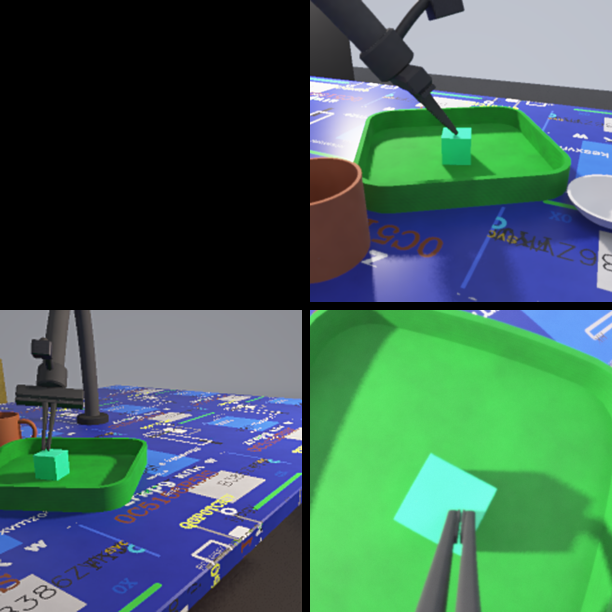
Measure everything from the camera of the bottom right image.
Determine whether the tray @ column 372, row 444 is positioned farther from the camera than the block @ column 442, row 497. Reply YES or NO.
YES

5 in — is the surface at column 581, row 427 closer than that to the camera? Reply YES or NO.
NO

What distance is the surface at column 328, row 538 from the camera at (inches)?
roughly 7.3 in

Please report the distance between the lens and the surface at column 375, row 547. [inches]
roughly 7.3 in

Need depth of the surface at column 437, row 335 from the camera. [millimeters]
roughly 223 mm

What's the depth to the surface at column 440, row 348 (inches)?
roughly 8.8 in

